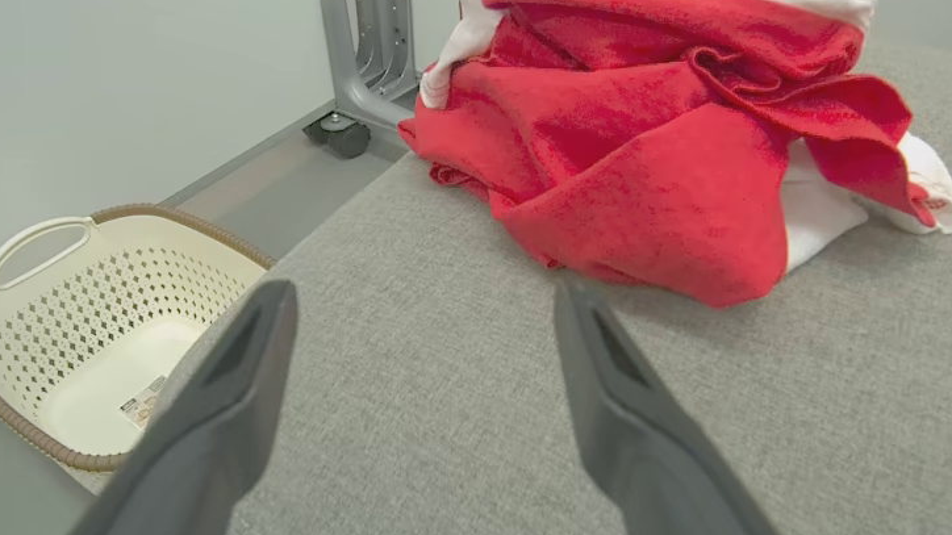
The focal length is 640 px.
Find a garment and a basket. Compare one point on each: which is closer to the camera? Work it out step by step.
Garment: at (681, 90), depth ≈ 21.1 cm
Basket: at (26, 321), depth ≈ 62.3 cm
Depths: 21.1 < 62.3
Closer to the camera: garment
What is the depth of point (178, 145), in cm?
78.7
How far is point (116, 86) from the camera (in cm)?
69.7
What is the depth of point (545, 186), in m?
0.240
